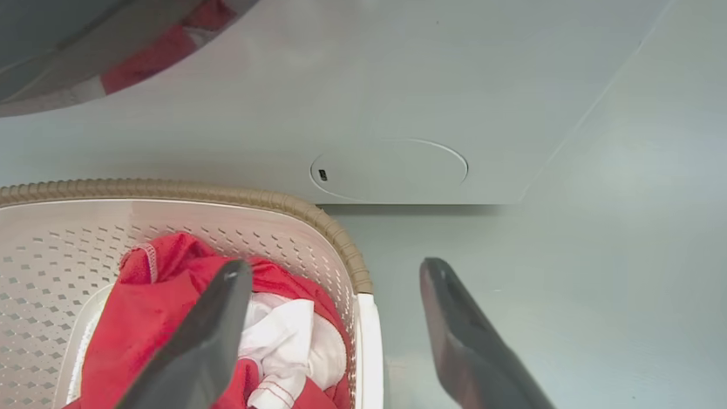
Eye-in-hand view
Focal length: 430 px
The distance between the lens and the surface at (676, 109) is 14 inches.
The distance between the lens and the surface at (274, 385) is 9 inches.
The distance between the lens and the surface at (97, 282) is 12 inches.
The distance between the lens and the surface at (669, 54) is 15 inches.
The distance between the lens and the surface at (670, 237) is 13 inches.
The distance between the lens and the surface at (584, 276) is 13 inches.
